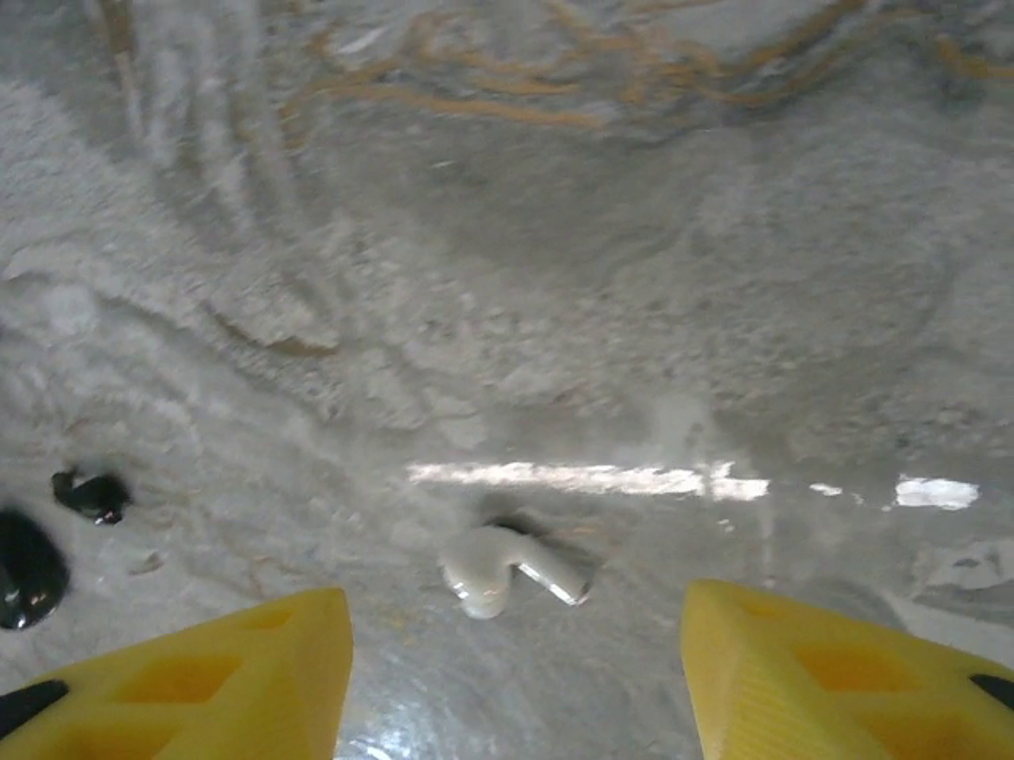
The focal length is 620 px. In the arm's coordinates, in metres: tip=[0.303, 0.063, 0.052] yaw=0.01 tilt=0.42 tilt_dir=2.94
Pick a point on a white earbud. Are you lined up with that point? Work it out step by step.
White earbud: at (504, 572)
Spot straight below the gripper: (593, 485)
Error right in the picture ≈ -0.018 m
Error up in the picture ≈ -0.024 m
Picture right, in the arm's axes = (cos(yaw), sin(yaw)) = (cos(0.01), sin(0.01)) = (1.000, 0.010)
Picture up, in the arm's axes = (-sin(yaw), cos(yaw)) = (-0.010, 1.000)
Move = error right · picture right + error up · picture up = -0.018 · (1.000, 0.010) + (-0.024) · (-0.010, 1.000) = (-0.018, -0.024) m
Target = tip + move = (0.303, 0.063) + (-0.018, -0.024) = (0.285, 0.039) m
Distance to move = √((-0.018)² + (-0.024)²) = 0.030 m
Lined up (within 0.02 m)? 0.030 ≥ 0.02, so no
